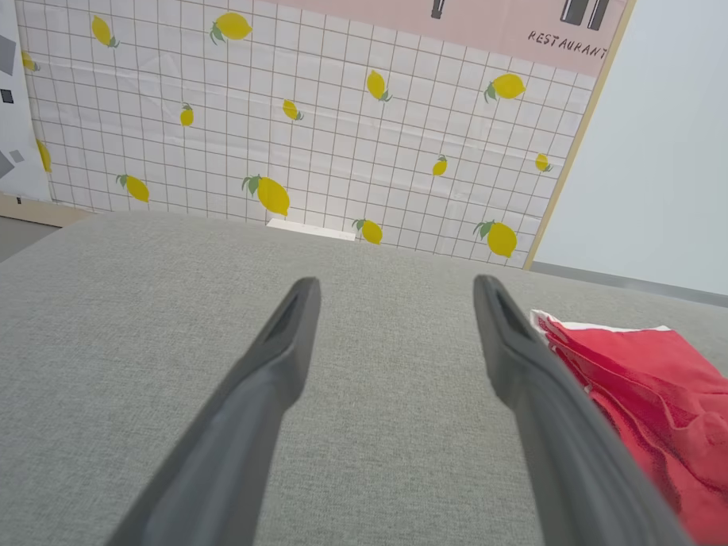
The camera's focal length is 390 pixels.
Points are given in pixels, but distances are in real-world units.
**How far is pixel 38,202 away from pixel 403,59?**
98.2 centimeters

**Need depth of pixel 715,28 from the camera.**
80.7 centimeters

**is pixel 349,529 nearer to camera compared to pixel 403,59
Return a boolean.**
true

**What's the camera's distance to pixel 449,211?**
94.3 centimeters

